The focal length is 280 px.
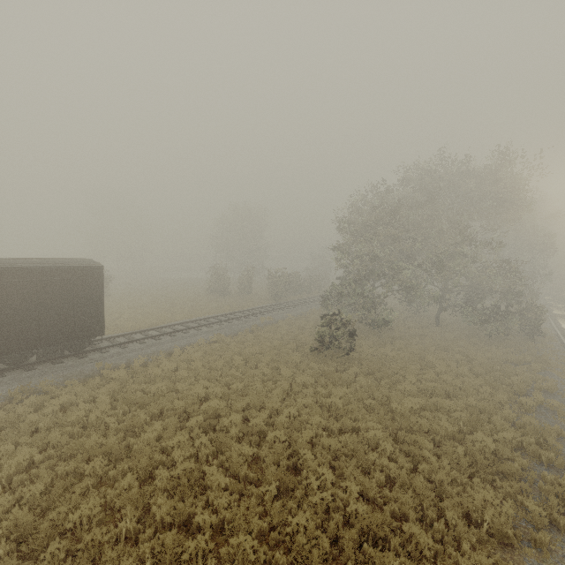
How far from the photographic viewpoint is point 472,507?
7.38m

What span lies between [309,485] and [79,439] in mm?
7843

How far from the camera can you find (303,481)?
26.9 ft

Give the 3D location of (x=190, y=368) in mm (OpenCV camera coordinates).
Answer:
(-4730, 4413, 14484)

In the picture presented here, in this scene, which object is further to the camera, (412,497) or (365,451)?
(365,451)

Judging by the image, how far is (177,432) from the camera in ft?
31.5

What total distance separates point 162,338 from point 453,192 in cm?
2456

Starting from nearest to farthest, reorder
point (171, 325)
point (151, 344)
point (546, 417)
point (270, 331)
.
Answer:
point (546, 417)
point (151, 344)
point (171, 325)
point (270, 331)

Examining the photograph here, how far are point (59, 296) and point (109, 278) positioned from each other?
21.3 meters

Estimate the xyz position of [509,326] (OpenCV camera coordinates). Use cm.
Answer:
(1720, 331, 2138)

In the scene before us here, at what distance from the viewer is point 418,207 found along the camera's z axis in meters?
22.3

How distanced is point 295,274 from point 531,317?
26304 millimetres

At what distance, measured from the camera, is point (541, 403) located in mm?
13102

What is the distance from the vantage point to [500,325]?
21.6 meters

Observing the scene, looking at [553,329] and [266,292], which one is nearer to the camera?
[553,329]

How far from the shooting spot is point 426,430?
33.6 feet

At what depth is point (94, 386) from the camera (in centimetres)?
1229

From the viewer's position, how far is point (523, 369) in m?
16.8

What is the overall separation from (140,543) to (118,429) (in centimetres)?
452

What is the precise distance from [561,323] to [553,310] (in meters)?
11.3

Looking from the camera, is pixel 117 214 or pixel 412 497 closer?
pixel 412 497

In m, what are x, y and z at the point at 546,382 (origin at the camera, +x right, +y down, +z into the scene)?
(13.75, 5.23, 14.74)

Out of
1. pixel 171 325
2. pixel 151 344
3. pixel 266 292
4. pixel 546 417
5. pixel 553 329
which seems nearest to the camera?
pixel 546 417
